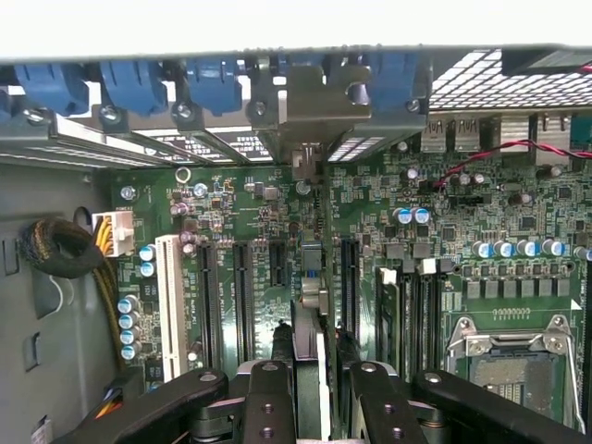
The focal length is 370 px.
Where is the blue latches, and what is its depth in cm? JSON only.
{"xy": [214, 83], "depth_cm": 8.5}
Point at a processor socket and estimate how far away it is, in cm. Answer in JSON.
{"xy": [504, 365], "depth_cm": 21.3}
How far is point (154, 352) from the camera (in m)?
0.215
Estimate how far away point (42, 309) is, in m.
0.161
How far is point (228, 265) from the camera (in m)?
0.211
